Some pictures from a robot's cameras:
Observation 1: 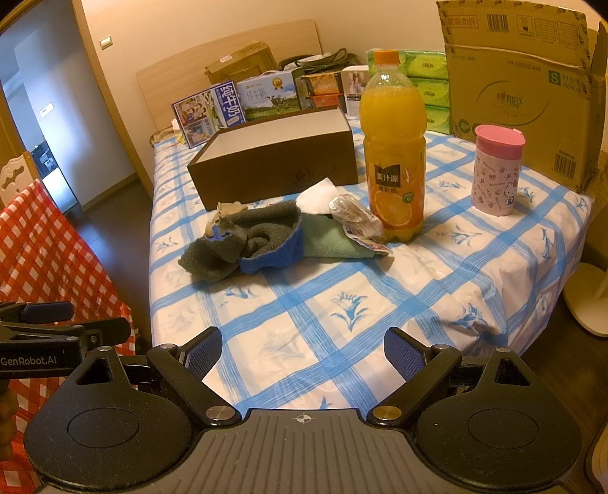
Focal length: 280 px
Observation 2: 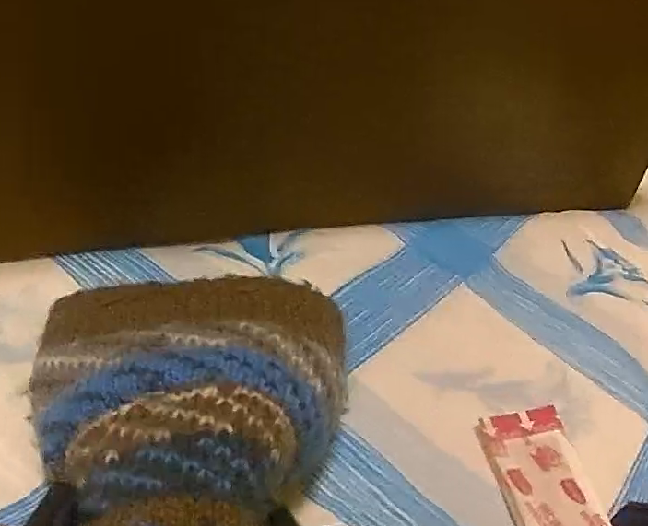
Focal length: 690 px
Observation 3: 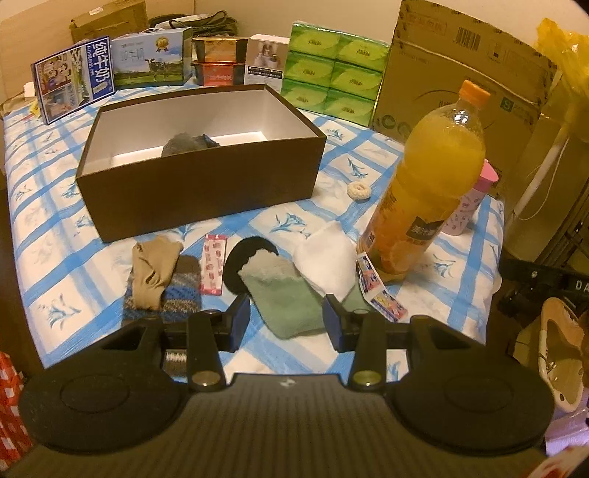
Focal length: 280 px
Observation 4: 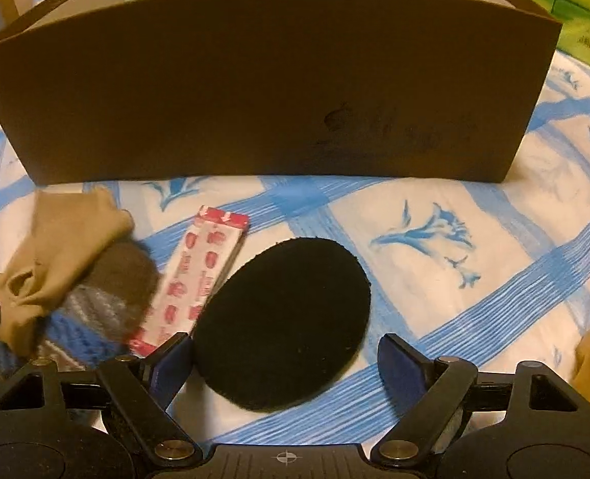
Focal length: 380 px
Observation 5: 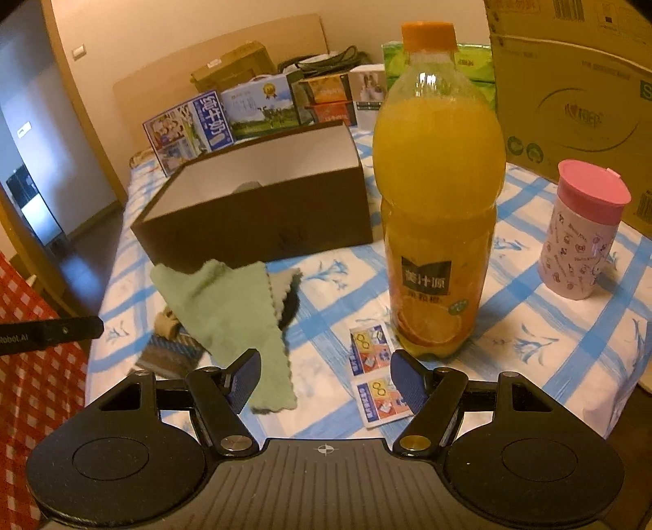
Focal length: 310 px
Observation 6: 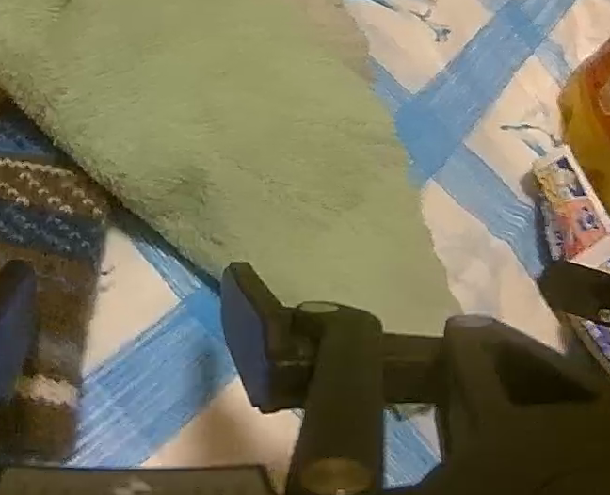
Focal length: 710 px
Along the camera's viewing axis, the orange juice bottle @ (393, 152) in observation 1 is 31.9 cm out.
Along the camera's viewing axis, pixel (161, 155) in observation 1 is 115.3 cm out.
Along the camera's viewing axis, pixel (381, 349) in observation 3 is 7.1 cm out.
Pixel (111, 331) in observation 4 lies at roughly 15.0 cm from the camera.
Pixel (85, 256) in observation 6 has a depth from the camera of 18.8 cm.
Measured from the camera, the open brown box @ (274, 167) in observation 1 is 53.4 cm away.
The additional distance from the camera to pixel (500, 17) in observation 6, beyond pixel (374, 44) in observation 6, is 4.5 cm.
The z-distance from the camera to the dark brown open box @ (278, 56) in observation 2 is 20.7 cm.
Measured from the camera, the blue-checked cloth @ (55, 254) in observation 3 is 29.9 cm away.
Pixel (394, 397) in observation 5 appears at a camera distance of 25.1 cm.
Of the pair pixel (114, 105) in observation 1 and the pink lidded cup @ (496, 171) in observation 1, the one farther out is pixel (114, 105) in observation 1.
